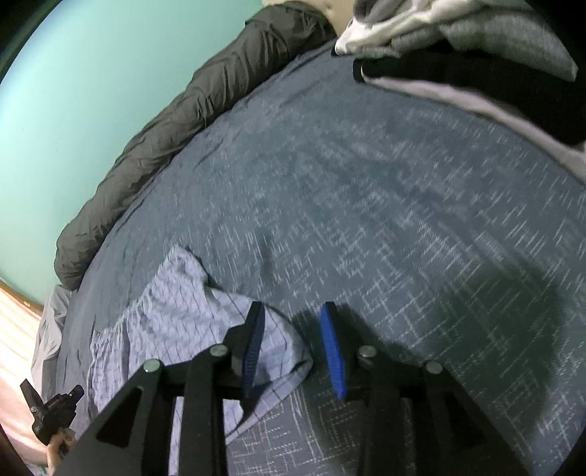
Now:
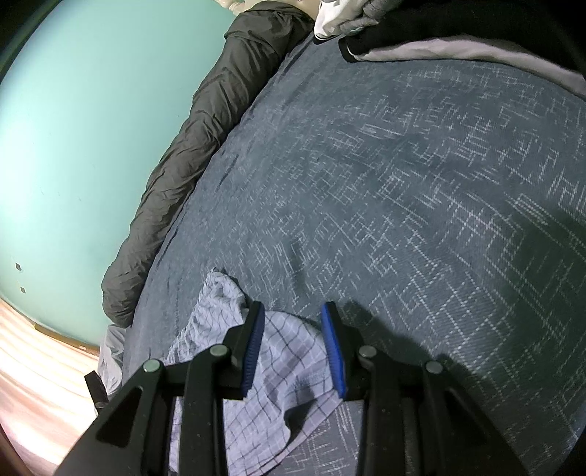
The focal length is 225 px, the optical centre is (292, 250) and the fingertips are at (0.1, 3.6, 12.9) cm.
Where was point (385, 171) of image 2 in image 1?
[368, 187]
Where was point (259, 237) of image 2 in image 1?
[231, 222]
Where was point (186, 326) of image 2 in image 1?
[139, 298]
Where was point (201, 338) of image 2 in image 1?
[154, 312]
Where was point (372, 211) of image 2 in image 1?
[349, 220]
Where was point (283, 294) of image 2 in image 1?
[248, 279]
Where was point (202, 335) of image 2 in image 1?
[156, 309]
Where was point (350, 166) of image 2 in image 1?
[336, 176]
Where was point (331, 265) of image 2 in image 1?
[301, 260]
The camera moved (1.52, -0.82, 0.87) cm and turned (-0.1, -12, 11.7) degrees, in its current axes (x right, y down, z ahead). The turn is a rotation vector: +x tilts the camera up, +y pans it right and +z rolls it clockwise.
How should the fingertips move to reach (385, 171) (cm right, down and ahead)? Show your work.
In image 1: (368, 187)
Lens distortion: too large to triangulate
Depth ≈ 13.5 cm
Right of the camera ≈ 6.3 cm
Down from the camera ≈ -5.3 cm
From the fingertips = (right, down, depth) - fingertips = (6.3, -5.3, 13.5) - (0.1, 3.6, 12.9) = (6.2, -8.9, 0.6) cm
If I closed now, would that point be between the fingertips? no
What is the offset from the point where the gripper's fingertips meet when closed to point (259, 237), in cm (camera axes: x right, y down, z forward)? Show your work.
In image 1: (231, 222)
Lens distortion: too large to triangulate
Depth ≈ 24.3 cm
Right of the camera = (x - centre x) * depth / focal length = (259 - 292) * 24.3 / 225 = -3.6 cm
Down from the camera = (y - centre y) * depth / focal length = (237 - 250) * 24.3 / 225 = -1.4 cm
From the fingertips = (right, down, depth) - fingertips = (-3.6, -1.4, 24.3) - (0.1, 3.6, 12.9) = (-3.7, -5.0, 11.4) cm
If I closed now, would that point be between the fingertips? no
